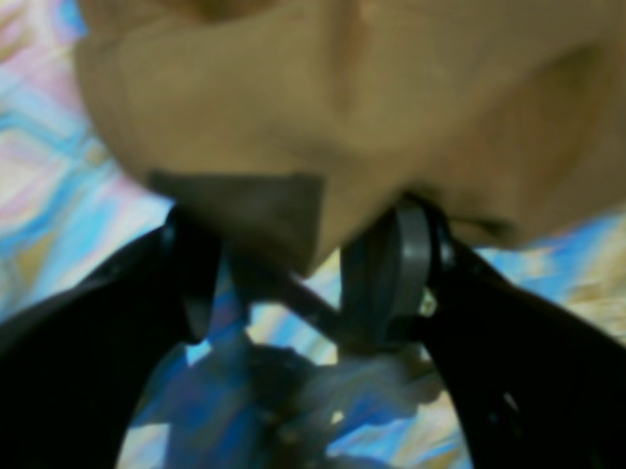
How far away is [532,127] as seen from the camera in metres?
0.118

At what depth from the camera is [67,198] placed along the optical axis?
116 millimetres

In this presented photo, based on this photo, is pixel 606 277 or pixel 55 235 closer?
pixel 55 235

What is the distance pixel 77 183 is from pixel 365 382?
12.7 centimetres

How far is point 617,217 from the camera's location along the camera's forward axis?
144mm

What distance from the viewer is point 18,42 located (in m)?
0.108

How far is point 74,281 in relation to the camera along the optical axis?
0.119 metres

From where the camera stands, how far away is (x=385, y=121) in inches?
4.36

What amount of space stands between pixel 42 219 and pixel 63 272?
0.062ft

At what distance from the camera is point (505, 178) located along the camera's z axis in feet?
0.391

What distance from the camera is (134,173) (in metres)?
0.112

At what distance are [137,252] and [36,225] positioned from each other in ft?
0.198

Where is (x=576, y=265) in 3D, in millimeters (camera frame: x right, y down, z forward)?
(106, 13, 144)

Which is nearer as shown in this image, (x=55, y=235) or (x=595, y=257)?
(x=55, y=235)

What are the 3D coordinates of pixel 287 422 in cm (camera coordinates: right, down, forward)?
(-1.0, 7.4, 13.8)

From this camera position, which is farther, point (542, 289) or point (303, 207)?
point (542, 289)

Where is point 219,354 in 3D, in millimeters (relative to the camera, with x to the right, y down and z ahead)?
(-35, 45, 131)

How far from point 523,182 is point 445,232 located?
0.052 metres

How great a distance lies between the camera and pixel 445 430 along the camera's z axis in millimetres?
147

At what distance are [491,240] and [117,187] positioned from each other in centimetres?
13.0

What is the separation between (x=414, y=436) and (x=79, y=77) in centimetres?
17.9
